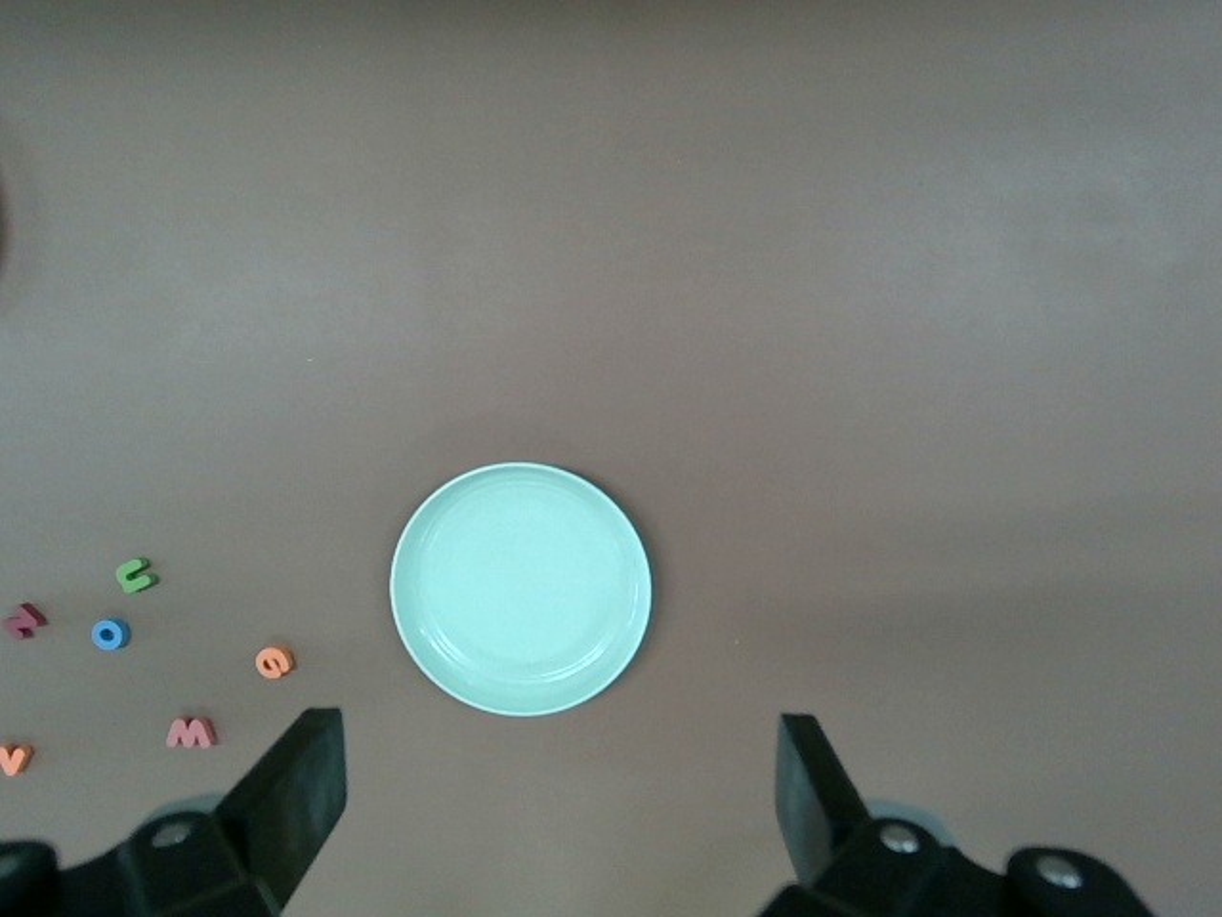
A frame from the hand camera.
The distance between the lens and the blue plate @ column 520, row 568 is 22.8 inches.
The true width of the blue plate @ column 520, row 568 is 7.8 inches.
